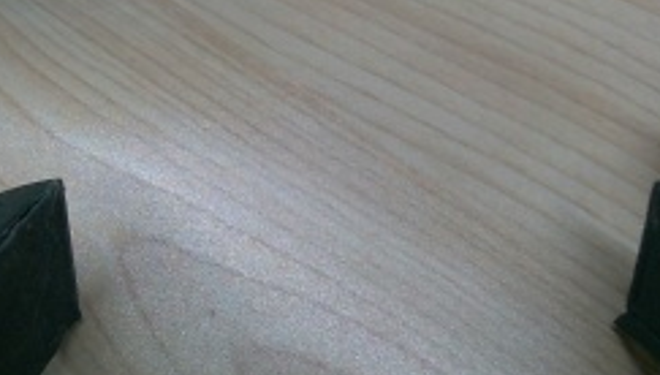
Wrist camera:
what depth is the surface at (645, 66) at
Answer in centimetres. About 12.0 cm
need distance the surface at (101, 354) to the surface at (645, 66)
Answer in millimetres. About 115 mm
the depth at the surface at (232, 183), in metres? About 0.106 m
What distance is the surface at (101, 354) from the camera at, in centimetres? About 9.2 cm
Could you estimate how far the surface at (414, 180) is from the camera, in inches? About 4.2 in
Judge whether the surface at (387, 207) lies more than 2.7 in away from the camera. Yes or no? Yes
